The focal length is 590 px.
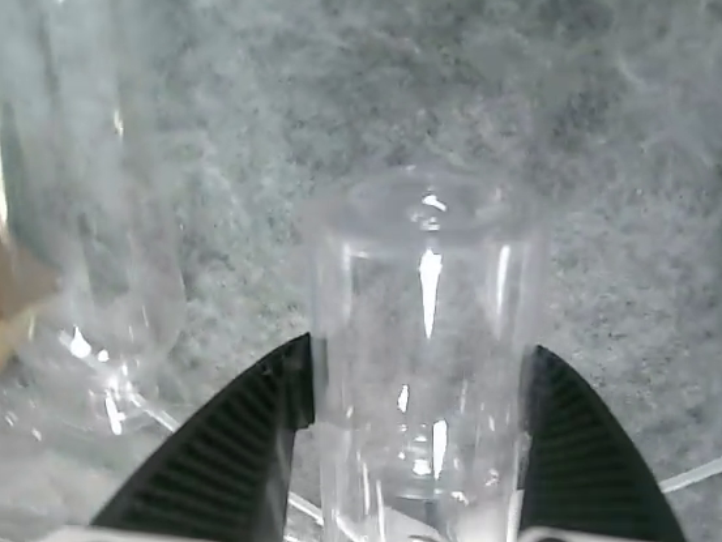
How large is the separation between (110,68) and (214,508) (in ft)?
0.390

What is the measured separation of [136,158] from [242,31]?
1.76 inches

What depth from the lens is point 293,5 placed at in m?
0.143

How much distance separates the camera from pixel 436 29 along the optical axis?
0.139 metres

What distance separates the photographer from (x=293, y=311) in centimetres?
16.9

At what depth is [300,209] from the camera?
0.159 metres

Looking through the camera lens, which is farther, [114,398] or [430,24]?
[114,398]

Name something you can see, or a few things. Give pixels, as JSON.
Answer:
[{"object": "clear plastic bottle", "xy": [421, 278]}]

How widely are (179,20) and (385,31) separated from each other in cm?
5.2

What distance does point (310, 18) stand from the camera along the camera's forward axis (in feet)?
0.470

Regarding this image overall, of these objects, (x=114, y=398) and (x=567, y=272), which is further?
(x=114, y=398)

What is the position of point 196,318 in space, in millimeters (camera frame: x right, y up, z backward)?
(-48, -14, -174)

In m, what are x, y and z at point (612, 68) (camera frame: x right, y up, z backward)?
(0.059, 0.048, -0.135)

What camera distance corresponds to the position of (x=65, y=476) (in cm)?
20.0

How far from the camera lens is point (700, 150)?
0.138 m

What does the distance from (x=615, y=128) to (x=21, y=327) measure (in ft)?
0.547

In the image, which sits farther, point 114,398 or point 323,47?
point 114,398

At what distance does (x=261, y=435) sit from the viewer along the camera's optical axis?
0.335ft
